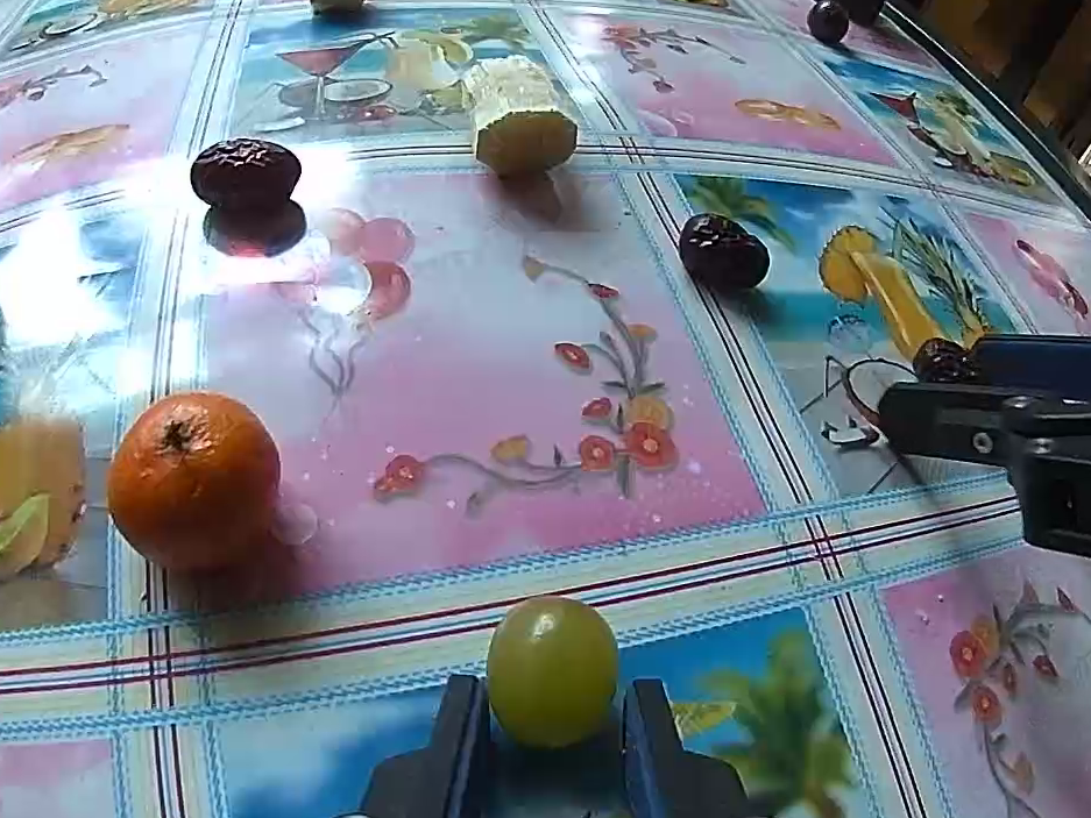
Which is safer from a crop that removes the bottom part of the photo, the green grape seen at column 552, row 673 or the sugarcane chunk?
Answer: the sugarcane chunk
Would the sugarcane chunk need a longer hook than the green grape seen at column 552, row 673 to pull it in to the camera?
Answer: yes
